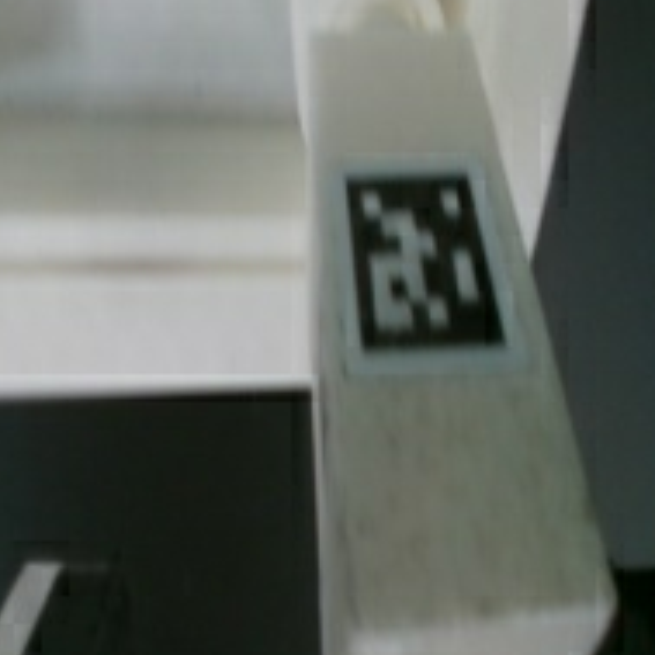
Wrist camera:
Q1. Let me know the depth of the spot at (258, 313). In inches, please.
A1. I'd say 5.4 in.

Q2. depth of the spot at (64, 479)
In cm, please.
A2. Looks like 18.9 cm.

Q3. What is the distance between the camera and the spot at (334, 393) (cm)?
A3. 6.9 cm from the camera.

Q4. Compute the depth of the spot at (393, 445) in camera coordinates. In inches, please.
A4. The spot at (393, 445) sits about 2.6 in away.

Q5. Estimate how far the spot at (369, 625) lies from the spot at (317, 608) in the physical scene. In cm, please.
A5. That's roughly 18.1 cm.

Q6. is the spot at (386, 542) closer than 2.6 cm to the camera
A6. No

